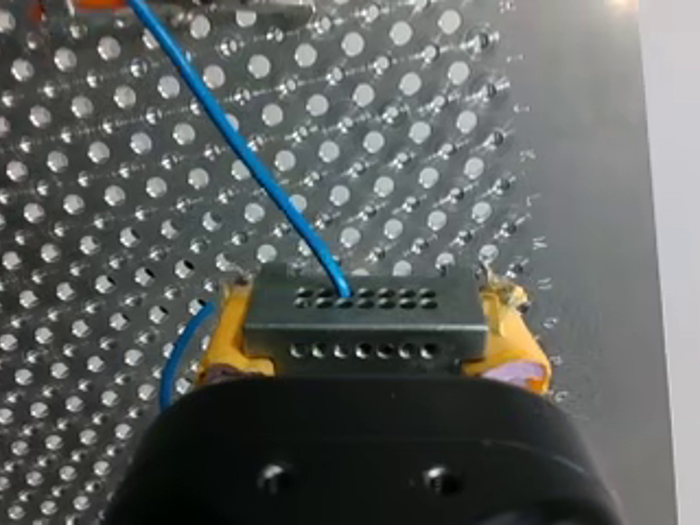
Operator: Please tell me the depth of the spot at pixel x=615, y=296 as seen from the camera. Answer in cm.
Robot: approximately 33.0 cm
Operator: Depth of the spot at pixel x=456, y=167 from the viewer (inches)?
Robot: approximately 12.4 in
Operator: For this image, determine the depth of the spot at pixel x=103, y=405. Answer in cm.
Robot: approximately 37.1 cm
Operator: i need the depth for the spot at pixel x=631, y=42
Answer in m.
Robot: approximately 0.294 m
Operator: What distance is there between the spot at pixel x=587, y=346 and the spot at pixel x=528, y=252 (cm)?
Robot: approximately 6.1 cm
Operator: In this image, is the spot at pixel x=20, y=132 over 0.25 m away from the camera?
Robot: yes
